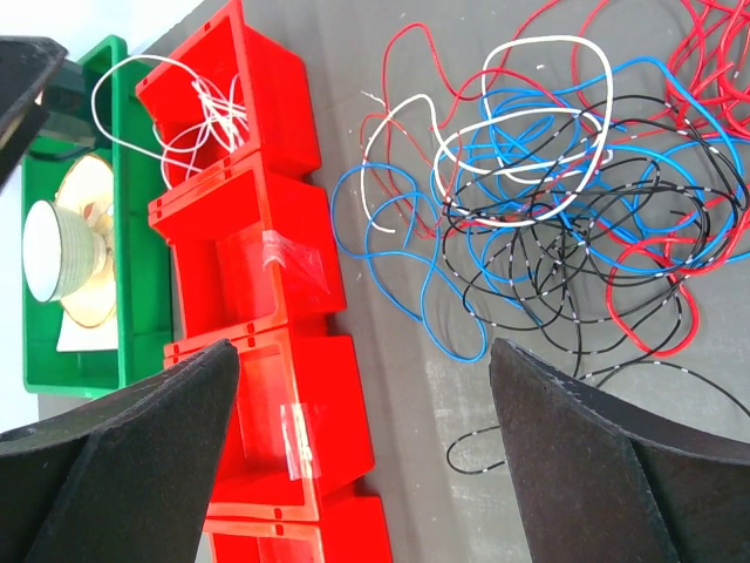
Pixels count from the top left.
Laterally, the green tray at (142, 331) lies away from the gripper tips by 22.9 cm to the left.
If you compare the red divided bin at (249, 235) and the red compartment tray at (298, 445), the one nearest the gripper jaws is the red compartment tray.
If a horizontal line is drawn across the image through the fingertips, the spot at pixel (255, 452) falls below it.
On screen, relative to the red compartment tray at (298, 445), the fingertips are higher.
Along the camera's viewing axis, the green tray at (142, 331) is 45.9 cm out.
